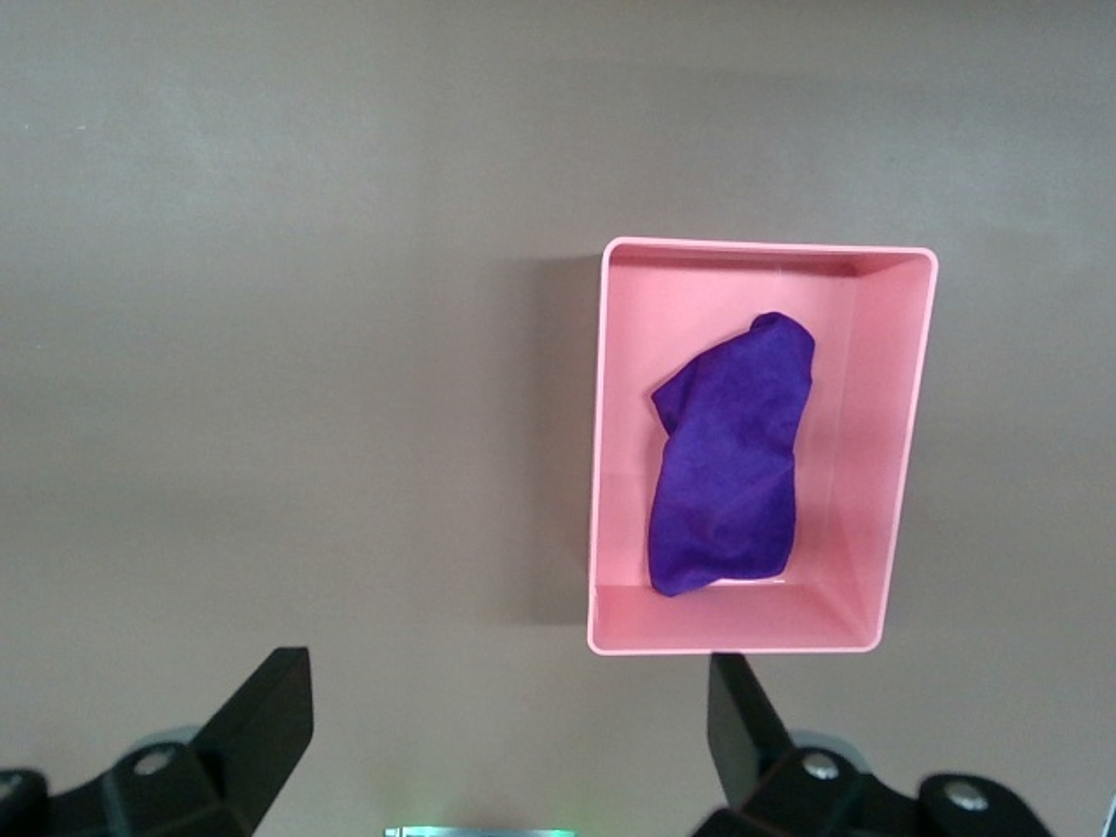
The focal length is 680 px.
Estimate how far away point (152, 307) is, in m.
0.549
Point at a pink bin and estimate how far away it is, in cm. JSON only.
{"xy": [675, 297], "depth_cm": 56.9}
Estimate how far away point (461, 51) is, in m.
0.517
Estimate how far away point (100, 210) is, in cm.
52.9
